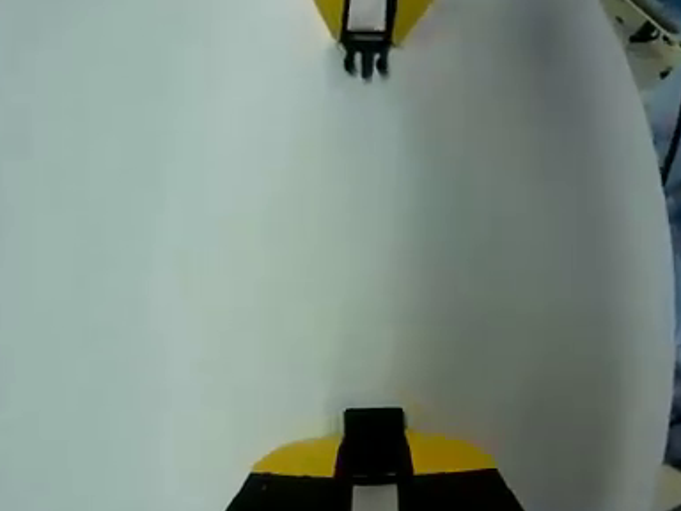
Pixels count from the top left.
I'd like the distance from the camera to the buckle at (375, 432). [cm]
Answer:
11.3
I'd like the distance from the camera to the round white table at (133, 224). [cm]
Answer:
13.1
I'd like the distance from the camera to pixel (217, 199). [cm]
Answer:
13.4
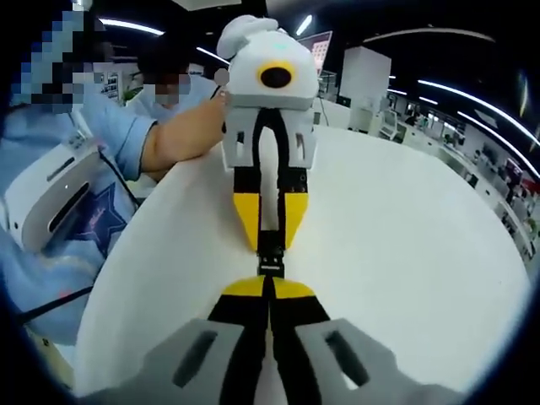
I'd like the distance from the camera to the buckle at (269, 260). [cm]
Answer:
14.0
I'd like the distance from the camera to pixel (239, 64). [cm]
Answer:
9.2
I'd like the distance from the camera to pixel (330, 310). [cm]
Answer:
11.4
